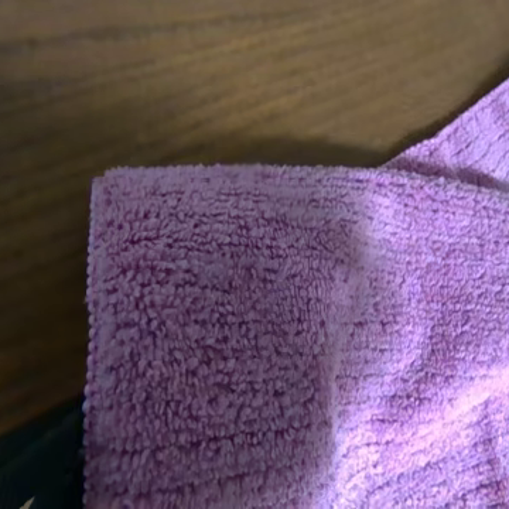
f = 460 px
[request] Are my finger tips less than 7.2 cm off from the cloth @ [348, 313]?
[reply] Yes.
